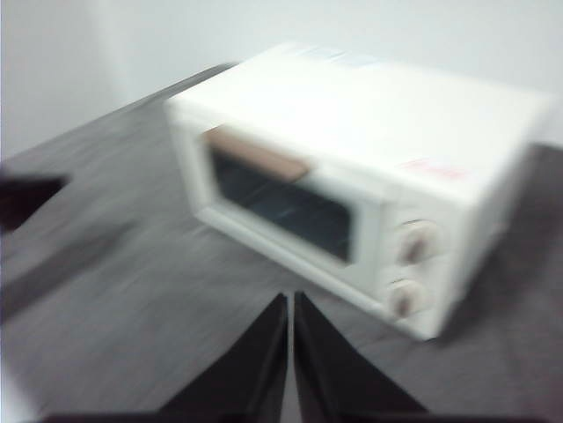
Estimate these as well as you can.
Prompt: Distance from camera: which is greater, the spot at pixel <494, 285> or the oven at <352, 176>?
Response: spot at pixel <494, 285>

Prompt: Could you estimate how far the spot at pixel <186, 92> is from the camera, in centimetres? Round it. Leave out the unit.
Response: 48

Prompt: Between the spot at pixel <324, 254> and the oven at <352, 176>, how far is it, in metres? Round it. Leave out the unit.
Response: 0.13

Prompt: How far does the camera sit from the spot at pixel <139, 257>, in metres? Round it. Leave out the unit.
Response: 0.56

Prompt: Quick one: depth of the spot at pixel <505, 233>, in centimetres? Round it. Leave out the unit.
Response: 54

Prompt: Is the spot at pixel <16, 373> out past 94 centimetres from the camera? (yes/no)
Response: no

